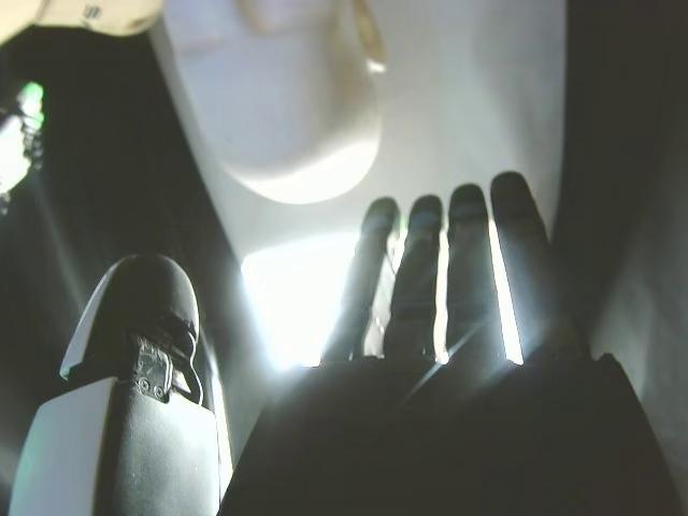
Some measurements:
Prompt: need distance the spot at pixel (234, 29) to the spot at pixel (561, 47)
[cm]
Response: It's about 42.7cm.

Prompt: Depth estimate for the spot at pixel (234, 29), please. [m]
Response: 0.200m, roughly.

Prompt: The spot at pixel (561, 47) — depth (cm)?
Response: Estimated at 42.6cm.

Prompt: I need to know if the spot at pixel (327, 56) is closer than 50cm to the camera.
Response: yes

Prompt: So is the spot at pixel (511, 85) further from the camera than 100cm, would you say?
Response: no

